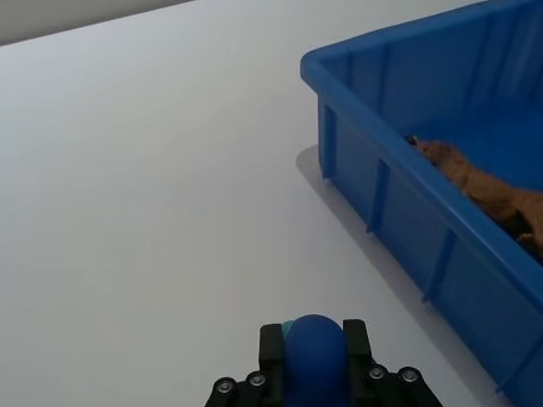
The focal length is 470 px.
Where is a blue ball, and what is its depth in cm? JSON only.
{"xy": [318, 375], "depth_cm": 15.2}
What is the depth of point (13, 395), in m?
0.185
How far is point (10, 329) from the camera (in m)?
0.201
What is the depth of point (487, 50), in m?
0.277
